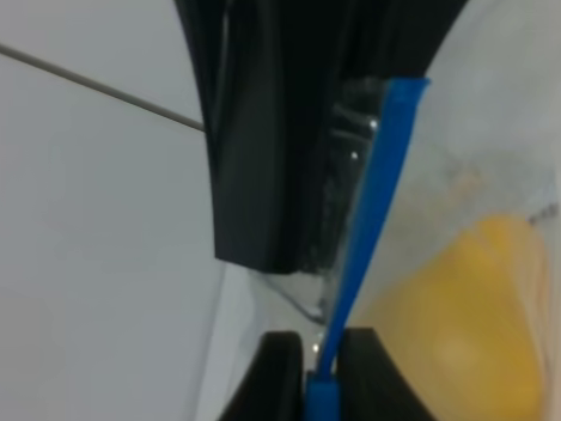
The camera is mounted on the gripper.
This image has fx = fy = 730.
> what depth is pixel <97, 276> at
Approximately 518 millimeters
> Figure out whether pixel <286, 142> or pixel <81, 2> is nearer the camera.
Pixel <286, 142>
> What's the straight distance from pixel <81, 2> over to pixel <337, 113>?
Approximately 413 millimeters
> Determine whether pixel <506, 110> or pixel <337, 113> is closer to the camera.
Pixel <337, 113>
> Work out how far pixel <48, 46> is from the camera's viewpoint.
Approximately 484 millimeters
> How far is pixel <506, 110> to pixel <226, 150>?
Approximately 231 millimeters
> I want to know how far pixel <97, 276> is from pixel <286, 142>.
Approximately 423 millimeters
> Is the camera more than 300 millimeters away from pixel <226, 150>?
No
